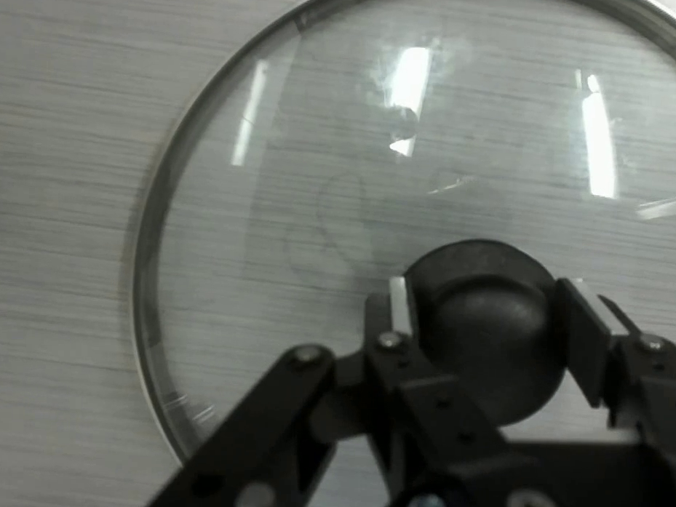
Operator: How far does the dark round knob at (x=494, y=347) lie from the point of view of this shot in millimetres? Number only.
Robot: 147
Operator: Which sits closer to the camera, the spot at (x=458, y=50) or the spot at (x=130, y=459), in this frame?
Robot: spot at (x=458, y=50)
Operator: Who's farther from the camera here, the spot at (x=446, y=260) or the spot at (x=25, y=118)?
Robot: spot at (x=25, y=118)
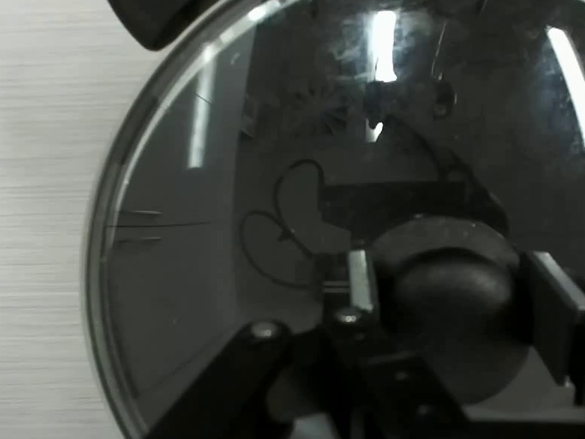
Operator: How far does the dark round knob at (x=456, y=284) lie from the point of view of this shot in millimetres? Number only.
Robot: 143
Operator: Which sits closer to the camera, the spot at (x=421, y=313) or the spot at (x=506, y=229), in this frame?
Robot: spot at (x=421, y=313)
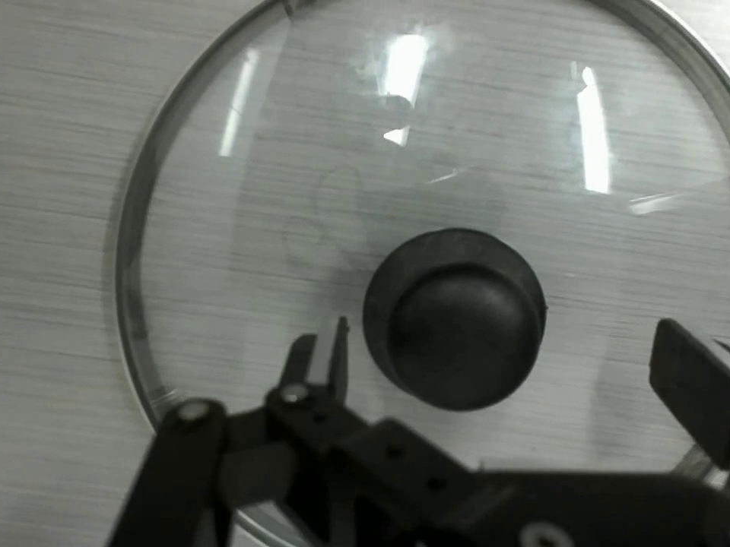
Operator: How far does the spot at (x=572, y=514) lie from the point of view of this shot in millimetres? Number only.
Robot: 85
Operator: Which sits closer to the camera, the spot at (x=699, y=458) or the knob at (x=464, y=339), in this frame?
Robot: knob at (x=464, y=339)
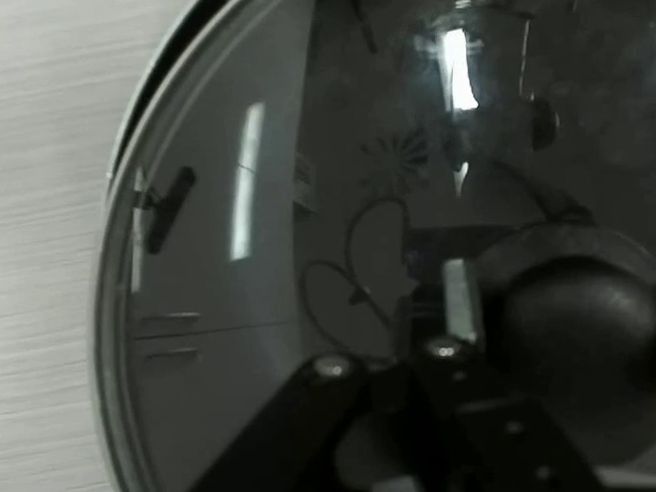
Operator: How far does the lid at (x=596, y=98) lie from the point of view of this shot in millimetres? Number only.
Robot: 190
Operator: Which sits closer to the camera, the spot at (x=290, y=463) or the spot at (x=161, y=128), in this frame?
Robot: spot at (x=290, y=463)
